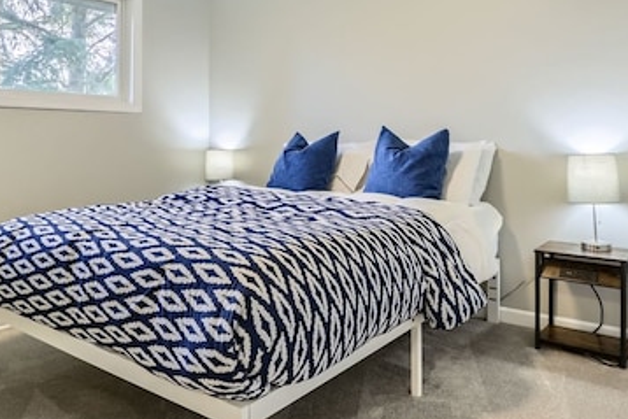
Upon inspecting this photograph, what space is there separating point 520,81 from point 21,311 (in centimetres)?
275

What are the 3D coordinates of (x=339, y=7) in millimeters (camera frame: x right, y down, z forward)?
(179, -1437, 3636)

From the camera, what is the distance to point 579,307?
2996 mm

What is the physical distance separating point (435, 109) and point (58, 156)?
2475 millimetres

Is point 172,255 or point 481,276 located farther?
point 481,276

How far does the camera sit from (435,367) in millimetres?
2602

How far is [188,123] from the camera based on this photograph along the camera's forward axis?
4302 mm

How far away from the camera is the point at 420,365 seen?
7.46 ft

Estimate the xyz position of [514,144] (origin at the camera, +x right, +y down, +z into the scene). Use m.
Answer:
(1.16, -0.39, 3.09)

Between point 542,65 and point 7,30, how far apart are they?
324cm

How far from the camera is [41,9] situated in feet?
11.0

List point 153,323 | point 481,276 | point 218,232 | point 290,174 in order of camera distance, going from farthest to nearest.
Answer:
1. point 290,174
2. point 481,276
3. point 218,232
4. point 153,323

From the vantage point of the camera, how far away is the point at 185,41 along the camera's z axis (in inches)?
165

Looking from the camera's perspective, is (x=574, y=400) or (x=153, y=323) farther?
(x=574, y=400)

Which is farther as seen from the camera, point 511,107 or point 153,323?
point 511,107

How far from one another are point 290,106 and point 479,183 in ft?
5.22

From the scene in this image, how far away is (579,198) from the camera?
2635 mm

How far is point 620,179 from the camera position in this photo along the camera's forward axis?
2.78m

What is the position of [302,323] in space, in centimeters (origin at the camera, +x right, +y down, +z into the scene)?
(-3, 32, 157)

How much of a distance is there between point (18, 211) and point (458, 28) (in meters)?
2.95

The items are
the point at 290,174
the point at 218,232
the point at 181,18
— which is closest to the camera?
the point at 218,232

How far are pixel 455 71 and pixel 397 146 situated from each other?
2.06 feet

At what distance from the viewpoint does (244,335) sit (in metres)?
1.41
